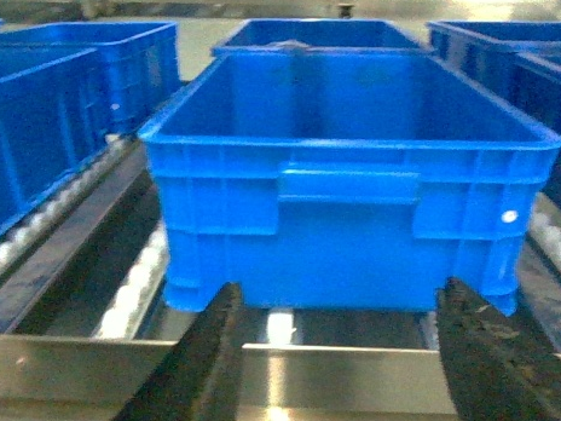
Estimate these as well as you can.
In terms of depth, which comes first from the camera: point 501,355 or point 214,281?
point 501,355
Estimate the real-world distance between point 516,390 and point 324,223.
~311 mm
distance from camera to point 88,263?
~526 mm
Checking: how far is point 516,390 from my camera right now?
~71 mm
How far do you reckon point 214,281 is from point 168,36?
~803 mm
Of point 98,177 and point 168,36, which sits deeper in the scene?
point 168,36
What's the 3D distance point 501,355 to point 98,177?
~751 mm
